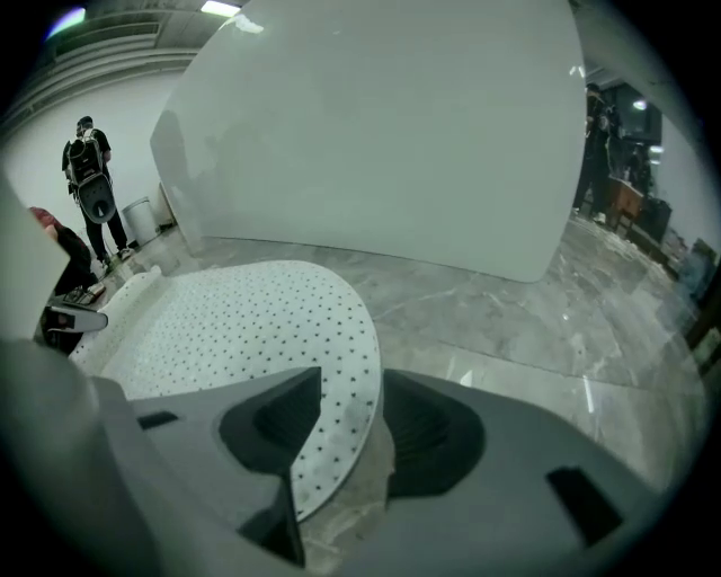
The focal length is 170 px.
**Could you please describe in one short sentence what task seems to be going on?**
The gripper seems to be handling a white, dotted sheet or cover by its edge.

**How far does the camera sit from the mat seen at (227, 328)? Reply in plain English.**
I'd estimate 17.6 cm.

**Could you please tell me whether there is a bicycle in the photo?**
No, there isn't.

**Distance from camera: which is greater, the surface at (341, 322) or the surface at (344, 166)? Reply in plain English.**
It's the surface at (344, 166).

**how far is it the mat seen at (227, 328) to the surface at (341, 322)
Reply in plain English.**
My estimate is 14.2 cm.

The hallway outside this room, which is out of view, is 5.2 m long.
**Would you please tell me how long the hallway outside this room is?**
5.2 m

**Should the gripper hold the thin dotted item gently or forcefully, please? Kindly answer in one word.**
Gently

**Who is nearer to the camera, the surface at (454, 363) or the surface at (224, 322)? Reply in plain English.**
Looks like the surface at (454, 363).

